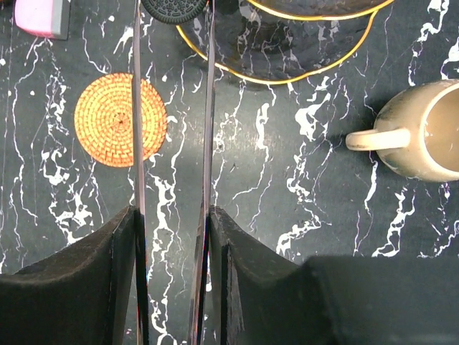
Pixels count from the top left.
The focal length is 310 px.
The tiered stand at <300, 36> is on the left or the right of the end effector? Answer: Right.
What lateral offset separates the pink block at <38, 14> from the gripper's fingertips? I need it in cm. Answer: Left by 15 cm.
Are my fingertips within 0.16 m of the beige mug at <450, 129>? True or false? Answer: False.
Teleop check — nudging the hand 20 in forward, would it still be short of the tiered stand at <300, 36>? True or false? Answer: False.
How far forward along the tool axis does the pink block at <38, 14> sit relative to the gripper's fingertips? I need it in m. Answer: Around 0.27 m.
